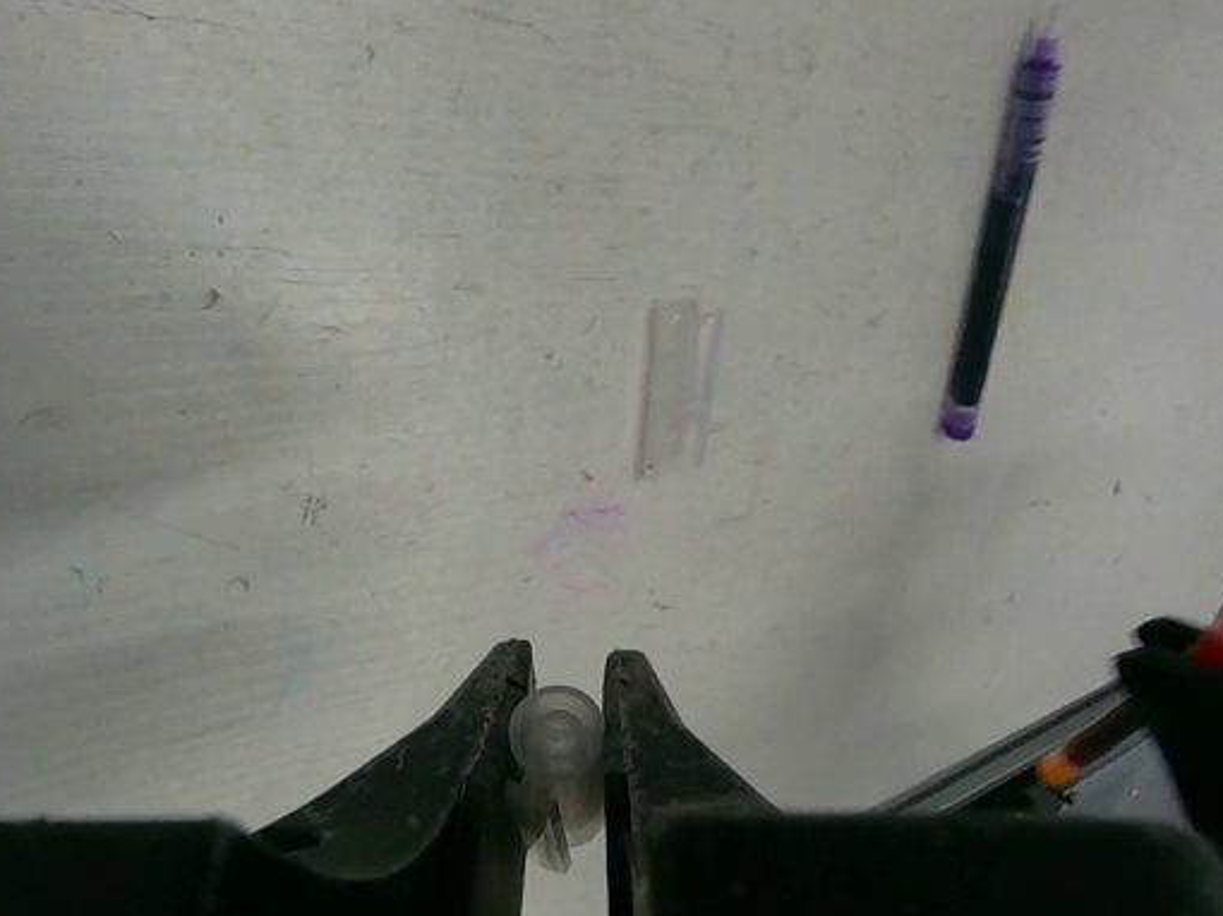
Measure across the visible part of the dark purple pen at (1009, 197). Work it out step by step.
Real size ≈ 11.6 cm
Edge pixels: (956, 440), (1046, 30)
Size in pixels = √((1046 − 956)² + (440 − 30)²) = 420 px
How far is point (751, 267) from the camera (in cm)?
21.9
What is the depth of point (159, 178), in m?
0.138
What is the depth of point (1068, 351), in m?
0.332
